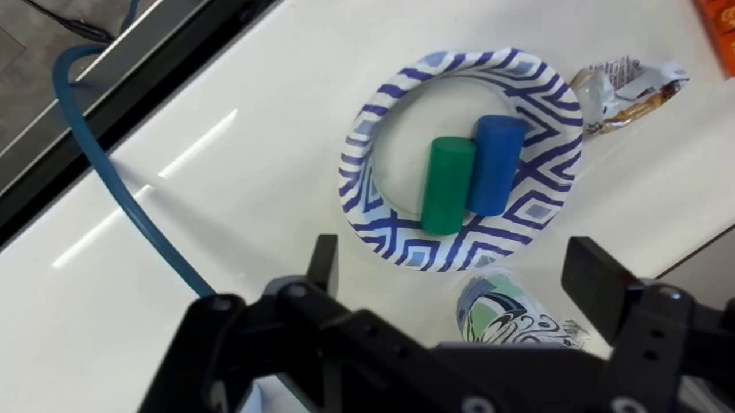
**Suppose you set the green block located at (452, 148) and the patterned bowl located at (540, 98) one over the other. Which one could fully conceal the other beneath it, the green block located at (452, 148) or the patterned bowl located at (540, 98)?**
The patterned bowl

**From one position equally far from both, which of the patterned bowl located at (540, 98) or the green block located at (452, 148) would still fit entirely in the frame at a tighter zoom?**
The green block

